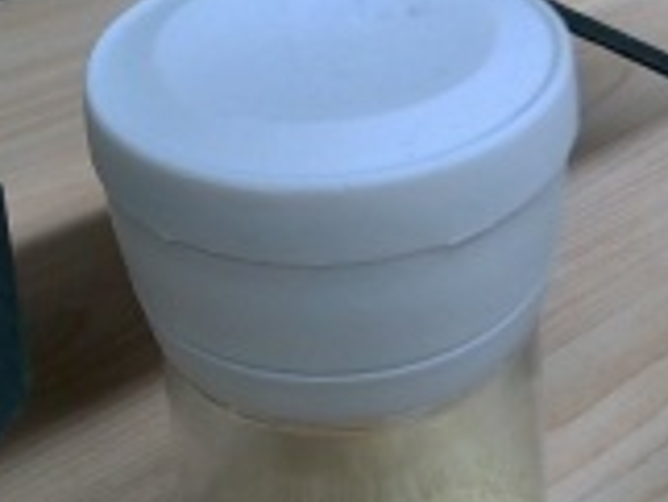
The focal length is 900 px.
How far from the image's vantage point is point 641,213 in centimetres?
26.4

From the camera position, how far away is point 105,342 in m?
0.24

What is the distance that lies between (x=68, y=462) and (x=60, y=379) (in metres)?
0.03

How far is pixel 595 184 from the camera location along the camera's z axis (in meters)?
0.28

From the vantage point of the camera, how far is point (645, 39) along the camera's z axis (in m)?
0.35

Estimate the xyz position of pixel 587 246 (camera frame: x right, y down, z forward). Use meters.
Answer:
(0.072, -0.001, 0.254)

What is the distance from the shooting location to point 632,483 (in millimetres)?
197

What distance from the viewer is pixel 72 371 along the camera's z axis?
0.23 meters

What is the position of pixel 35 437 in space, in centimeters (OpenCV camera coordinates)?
(-6.9, 4.3, 21.6)

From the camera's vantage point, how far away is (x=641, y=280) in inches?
9.58

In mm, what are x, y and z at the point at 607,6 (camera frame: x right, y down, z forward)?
(117, -105, 374)

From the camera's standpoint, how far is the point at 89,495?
7.98 inches

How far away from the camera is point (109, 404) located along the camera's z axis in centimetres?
22.2
